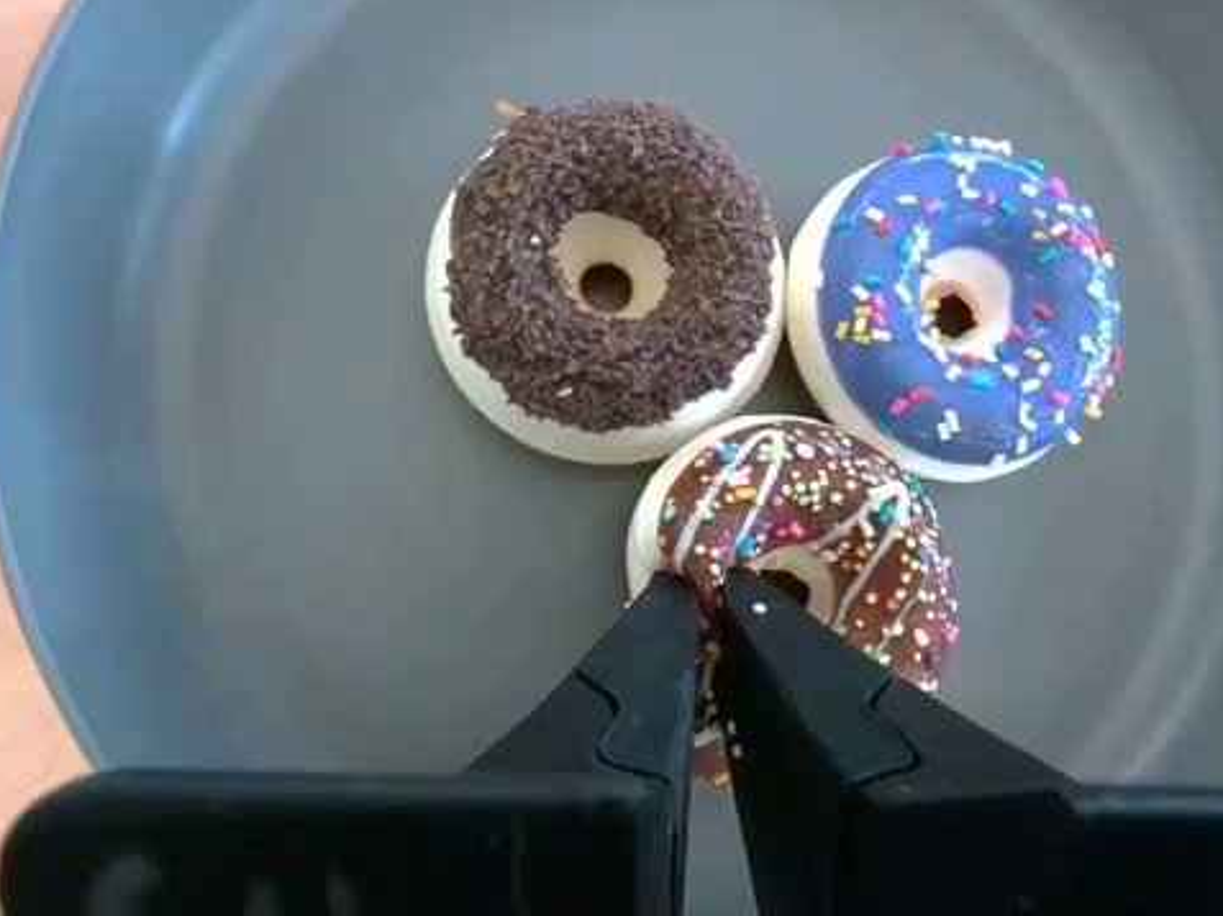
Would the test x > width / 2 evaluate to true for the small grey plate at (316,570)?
No.

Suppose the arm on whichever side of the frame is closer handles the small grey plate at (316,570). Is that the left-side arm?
Yes.

